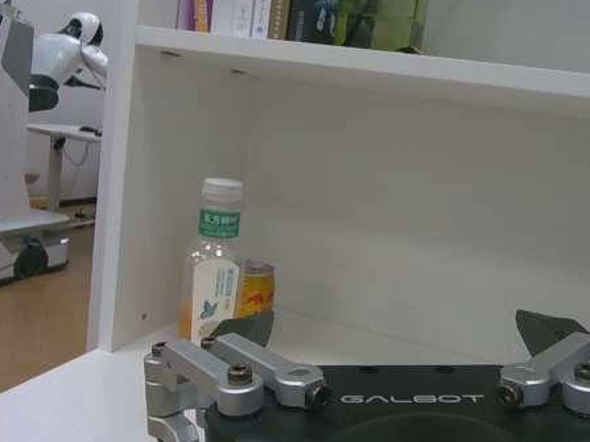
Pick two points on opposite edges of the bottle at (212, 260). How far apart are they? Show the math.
Physical size: about 5.4 cm
Opposite edges: (186, 258), (240, 264)
Size in pixels = sqrt((240 - 186)^2 + (264 - 258)^2) = 54 px
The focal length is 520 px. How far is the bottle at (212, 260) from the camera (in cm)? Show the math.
Distance from the camera = focal length * physical size / size in pixels = 520 * 5.4 / 54 = 52.0 cm
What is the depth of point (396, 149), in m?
0.690
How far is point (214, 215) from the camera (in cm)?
52.3
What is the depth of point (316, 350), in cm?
64.4
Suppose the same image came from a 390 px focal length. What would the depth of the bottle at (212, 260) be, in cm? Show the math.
Distance from the camera = focal length * physical size / size in pixels = 390 * 5.4 / 54 = 39.0 cm
